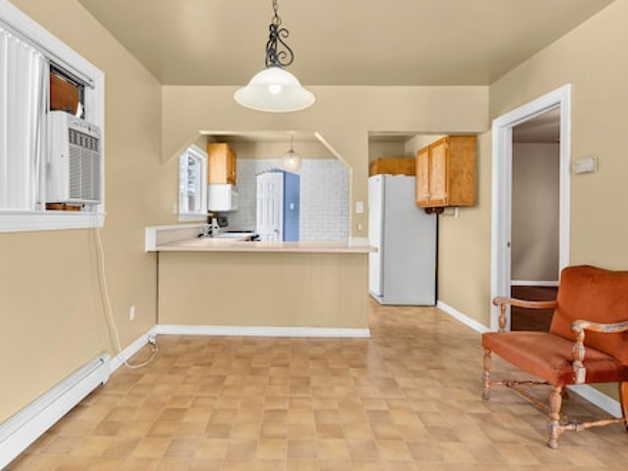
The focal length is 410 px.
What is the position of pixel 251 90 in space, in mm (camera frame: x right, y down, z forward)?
(-317, -733, 1997)

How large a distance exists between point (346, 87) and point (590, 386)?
10.0ft

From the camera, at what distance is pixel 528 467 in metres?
2.04

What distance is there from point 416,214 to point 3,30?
451 cm

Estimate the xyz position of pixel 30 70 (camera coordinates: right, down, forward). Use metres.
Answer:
(-1.49, -0.87, 2.01)

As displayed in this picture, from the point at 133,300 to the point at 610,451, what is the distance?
3282mm

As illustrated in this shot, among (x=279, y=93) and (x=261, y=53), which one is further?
(x=261, y=53)

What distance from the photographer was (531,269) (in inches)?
292

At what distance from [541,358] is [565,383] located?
0.52 feet

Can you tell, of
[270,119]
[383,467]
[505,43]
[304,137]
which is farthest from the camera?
[304,137]

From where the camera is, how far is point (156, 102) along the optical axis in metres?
3.73

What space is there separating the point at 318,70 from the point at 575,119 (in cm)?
196

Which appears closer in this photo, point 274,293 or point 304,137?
point 274,293

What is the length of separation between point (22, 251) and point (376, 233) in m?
4.20

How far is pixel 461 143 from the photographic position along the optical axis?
4.30 meters

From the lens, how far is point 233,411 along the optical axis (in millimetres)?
2453

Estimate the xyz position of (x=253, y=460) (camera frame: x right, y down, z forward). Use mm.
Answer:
(-296, 1070, 1986)

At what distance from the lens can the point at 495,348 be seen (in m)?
2.60

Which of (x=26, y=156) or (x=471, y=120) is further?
(x=471, y=120)

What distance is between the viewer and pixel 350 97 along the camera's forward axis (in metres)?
3.96

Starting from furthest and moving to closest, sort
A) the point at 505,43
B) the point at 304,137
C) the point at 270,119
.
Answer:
the point at 304,137, the point at 270,119, the point at 505,43

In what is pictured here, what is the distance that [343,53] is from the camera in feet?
10.3

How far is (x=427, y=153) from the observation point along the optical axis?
4.90 meters
